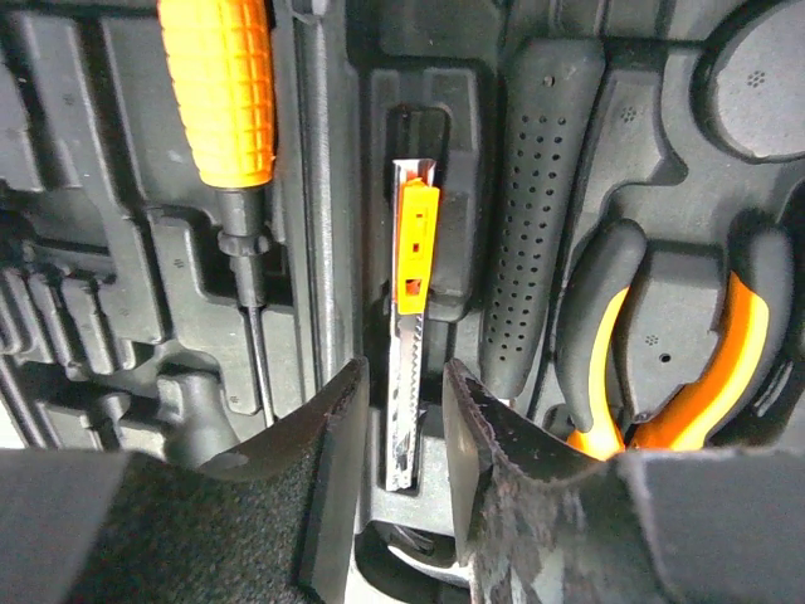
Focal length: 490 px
distance, fingertips to the tool case at (613,141) (centimeters):
8
remaining fingertip advance to the black dotted grip at (555,76) (centimeters):
3
the small screwdriver at (216,40) left/right from fingers (centimeters):
left by 5
forward reach from the gripper tips to the small screwdriver at (216,40) (centimeters):
5
